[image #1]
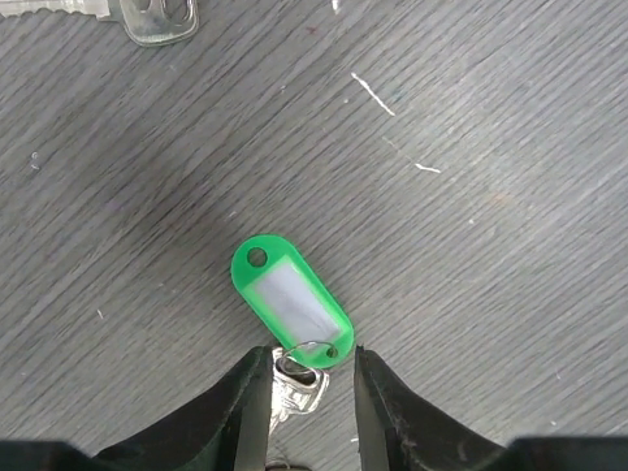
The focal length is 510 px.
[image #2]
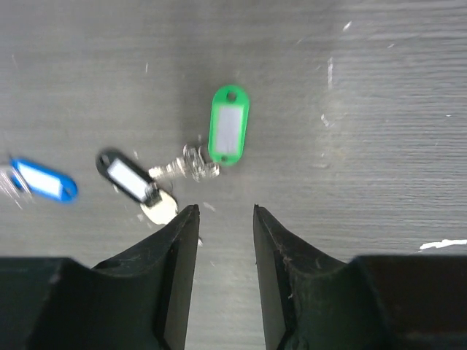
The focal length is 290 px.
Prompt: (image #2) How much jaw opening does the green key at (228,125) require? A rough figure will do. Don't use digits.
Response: one inch

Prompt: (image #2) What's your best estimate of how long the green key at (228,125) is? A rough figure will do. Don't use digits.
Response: two inches

